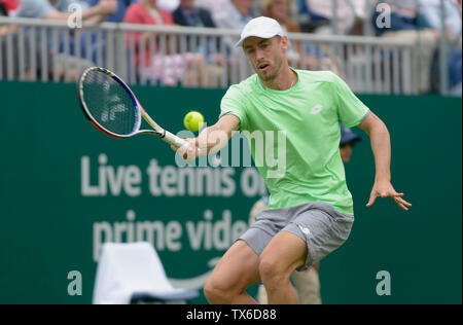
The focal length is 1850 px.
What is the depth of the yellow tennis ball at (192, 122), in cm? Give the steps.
Edge pixels: (194, 110), (194, 132)
True size ~ 13.4 cm
Apparent size = 132 - 110 = 22 px
Depth = focal length * true size / apparent size = 1850 * 13.4 / 22 = 1126.8 cm
